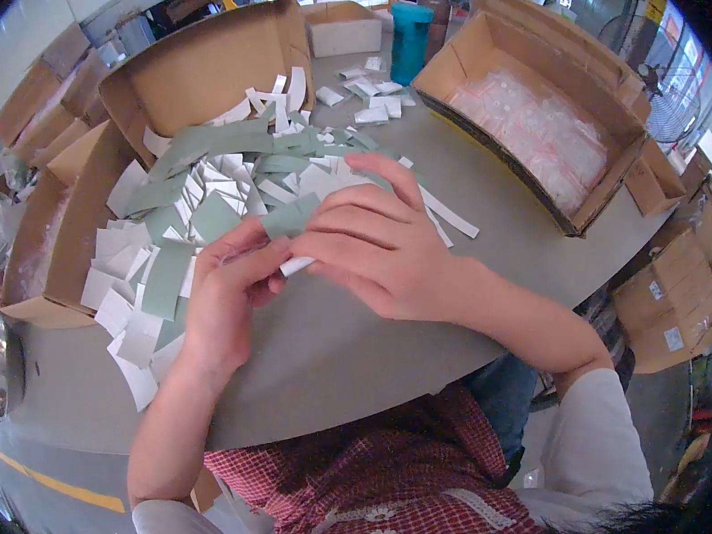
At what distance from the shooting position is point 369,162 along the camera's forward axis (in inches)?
7.15

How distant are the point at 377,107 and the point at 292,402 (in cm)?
43.2

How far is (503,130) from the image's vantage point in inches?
13.45

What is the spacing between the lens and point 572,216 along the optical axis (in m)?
0.302

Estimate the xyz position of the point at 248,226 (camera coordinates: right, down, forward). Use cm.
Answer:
(-8.7, -3.3, 21.1)

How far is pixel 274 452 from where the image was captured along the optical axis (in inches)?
14.49

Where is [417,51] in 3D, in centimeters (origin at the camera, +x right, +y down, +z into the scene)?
(11.9, -39.8, 38.7)

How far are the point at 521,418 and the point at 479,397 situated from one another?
0.347 feet

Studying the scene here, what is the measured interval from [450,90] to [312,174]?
0.908ft

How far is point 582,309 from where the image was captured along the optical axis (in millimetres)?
287

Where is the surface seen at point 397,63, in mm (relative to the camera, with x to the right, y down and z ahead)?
(83, -381, 411)

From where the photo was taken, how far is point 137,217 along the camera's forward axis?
1.012 ft

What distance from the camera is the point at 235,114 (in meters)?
0.393

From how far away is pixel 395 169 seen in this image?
0.605 feet

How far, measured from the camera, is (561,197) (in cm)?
30.9

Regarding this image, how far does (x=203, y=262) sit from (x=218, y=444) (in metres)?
0.209
